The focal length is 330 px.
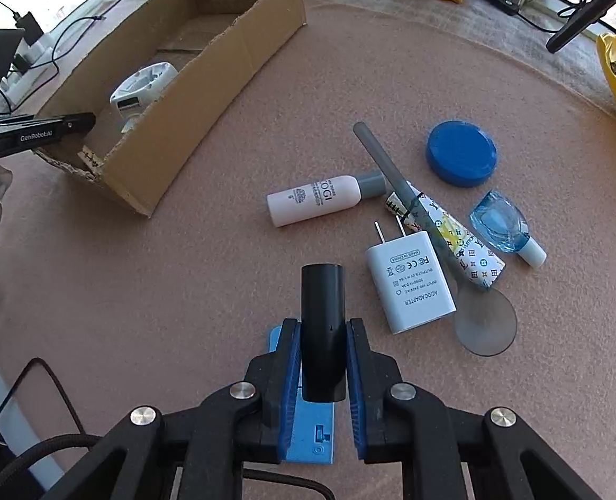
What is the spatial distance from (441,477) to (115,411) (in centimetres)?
21.6

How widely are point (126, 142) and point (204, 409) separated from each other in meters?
0.165

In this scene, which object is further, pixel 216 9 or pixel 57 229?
pixel 216 9

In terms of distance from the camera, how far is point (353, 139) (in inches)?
8.75

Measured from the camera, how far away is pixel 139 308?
20.1cm

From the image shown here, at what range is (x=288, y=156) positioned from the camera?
224 mm

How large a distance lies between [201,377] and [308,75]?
246 mm

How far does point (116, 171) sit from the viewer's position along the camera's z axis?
172 millimetres

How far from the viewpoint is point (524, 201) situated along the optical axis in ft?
0.621

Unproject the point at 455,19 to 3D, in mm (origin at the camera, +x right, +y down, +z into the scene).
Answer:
(160, -254, 268)

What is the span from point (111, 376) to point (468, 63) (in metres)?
0.389

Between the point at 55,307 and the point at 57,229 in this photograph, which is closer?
the point at 55,307

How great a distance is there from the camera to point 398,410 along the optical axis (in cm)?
7.2

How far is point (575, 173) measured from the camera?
0.190 m

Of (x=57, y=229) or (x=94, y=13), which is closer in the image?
(x=57, y=229)

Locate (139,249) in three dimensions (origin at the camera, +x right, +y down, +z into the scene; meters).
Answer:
(-0.122, 0.000, 0.216)

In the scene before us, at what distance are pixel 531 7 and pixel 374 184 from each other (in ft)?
1.301

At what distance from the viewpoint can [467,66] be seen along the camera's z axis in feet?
0.780

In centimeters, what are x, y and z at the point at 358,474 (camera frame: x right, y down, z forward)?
(2.7, 12.6, 15.0)

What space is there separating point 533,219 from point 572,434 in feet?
0.495

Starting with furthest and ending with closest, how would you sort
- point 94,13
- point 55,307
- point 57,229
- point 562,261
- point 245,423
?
point 94,13 → point 57,229 → point 55,307 → point 562,261 → point 245,423

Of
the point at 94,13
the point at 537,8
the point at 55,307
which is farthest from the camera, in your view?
the point at 94,13

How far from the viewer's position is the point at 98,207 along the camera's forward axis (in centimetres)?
23.7
